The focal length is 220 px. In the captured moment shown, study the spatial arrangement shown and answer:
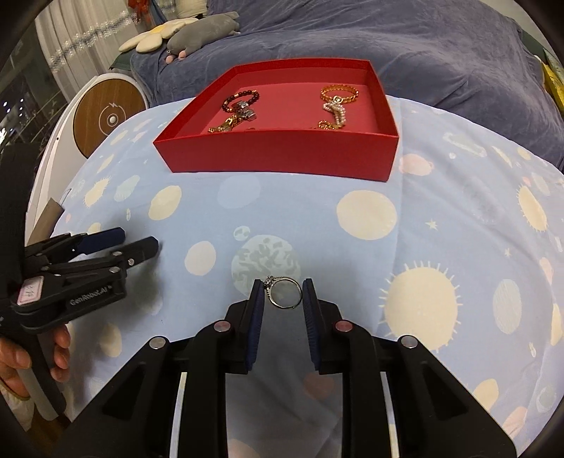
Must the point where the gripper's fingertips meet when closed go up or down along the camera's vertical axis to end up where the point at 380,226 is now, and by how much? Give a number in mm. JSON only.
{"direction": "up", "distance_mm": 38}

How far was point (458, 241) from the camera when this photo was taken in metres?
0.13

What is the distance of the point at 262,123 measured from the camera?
0.838 feet

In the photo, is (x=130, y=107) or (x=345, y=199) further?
(x=130, y=107)

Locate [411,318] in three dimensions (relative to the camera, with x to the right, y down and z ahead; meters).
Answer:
(0.085, 0.059, 0.116)

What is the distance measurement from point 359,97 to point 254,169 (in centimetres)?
20.7

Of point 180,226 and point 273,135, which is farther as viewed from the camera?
point 180,226

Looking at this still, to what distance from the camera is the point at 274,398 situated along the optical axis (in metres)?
0.10

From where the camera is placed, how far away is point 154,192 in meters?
0.22

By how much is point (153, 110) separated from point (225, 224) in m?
0.45

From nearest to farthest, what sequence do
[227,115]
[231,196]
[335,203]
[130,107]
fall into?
[335,203]
[231,196]
[227,115]
[130,107]

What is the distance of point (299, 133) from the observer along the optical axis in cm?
15.5

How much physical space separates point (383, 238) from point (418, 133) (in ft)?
0.52

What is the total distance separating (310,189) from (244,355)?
14.6 centimetres

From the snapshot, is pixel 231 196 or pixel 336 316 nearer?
pixel 336 316

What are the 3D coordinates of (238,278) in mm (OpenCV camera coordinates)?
(-32, 36, 152)

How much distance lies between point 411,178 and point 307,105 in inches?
6.98

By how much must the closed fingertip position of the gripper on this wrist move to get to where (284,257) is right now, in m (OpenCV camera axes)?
(0.001, -0.016, 0.026)

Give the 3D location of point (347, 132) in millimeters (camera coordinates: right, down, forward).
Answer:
(48, -71, 144)

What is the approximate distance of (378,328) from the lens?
0.12 metres

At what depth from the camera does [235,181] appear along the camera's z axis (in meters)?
0.20

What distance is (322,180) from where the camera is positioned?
0.19 m

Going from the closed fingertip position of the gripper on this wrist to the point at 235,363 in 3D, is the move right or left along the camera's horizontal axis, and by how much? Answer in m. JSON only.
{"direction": "left", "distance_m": 0.018}

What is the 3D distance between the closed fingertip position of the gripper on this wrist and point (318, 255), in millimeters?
38

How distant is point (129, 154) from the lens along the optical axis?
295 millimetres

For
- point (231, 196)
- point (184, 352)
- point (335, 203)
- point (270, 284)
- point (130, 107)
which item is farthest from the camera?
point (130, 107)

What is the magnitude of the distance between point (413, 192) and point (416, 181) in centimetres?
1.4
